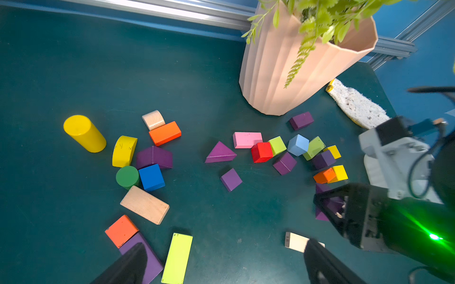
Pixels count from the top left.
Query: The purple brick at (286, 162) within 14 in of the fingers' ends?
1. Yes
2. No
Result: 1
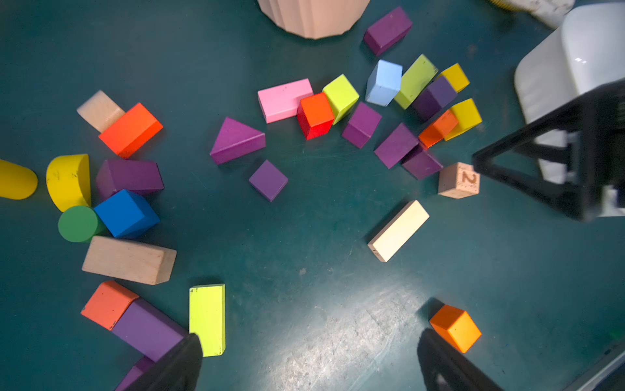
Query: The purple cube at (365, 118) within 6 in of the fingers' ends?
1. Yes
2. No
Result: 2
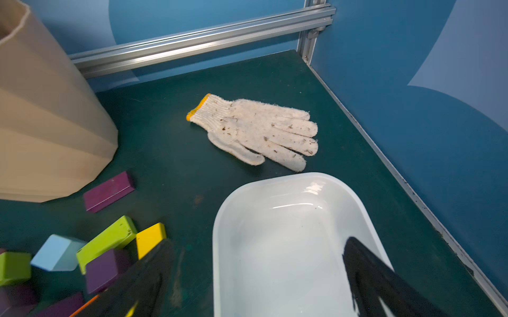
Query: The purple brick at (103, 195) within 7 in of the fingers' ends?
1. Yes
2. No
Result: 2
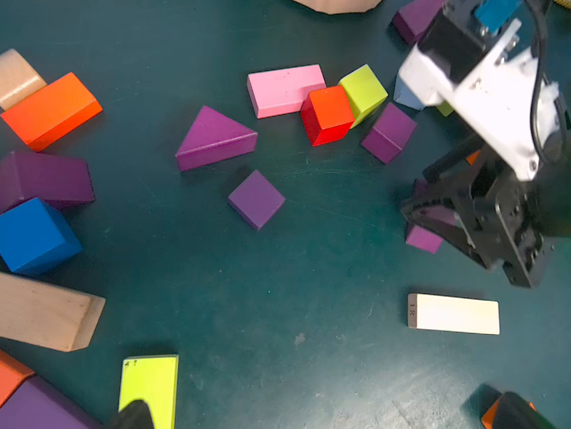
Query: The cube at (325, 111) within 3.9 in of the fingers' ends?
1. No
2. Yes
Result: 1
